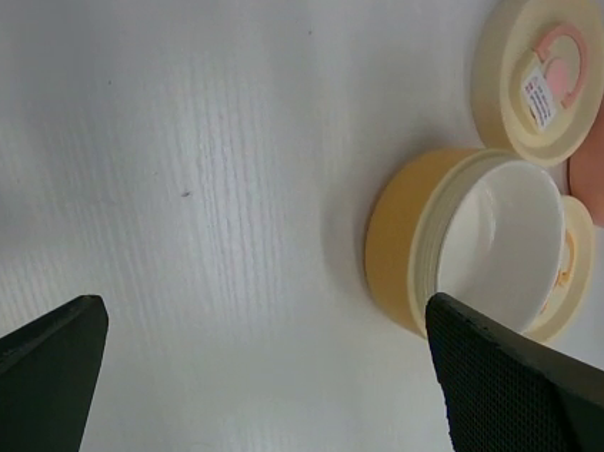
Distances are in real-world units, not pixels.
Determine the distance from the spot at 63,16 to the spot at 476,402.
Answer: 19.5 cm
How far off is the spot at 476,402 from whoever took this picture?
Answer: 11.7 cm
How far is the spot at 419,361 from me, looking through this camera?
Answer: 37.4 cm
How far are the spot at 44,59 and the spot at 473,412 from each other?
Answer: 19.1 cm
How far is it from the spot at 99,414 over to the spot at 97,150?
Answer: 12.0 cm
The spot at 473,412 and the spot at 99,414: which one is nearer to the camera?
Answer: the spot at 473,412
